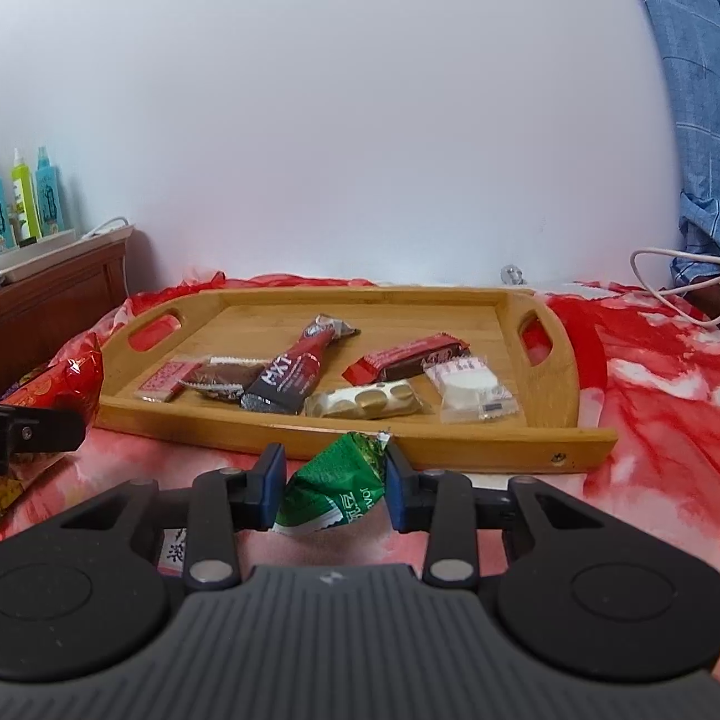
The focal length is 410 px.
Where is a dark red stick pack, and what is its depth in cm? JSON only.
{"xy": [291, 371], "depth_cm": 27.2}
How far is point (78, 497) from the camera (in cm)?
20.1
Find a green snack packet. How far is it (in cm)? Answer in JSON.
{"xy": [335, 488], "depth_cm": 12.7}
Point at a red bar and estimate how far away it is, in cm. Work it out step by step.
Position in the image: (405, 358)
Edge pixels: (344, 378), (466, 343)
Size in the image = sqrt((466 - 344)^2 + (378 - 343)^2) = 127 px
Actual size ≈ 9.1 cm
Distance = focal length * actual size / size in the image = 410 * 9.1 / 127 = 29.4 cm
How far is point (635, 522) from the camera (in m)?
0.145
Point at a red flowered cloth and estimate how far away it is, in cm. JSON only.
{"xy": [670, 399], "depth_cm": 22.1}
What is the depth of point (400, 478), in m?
0.103
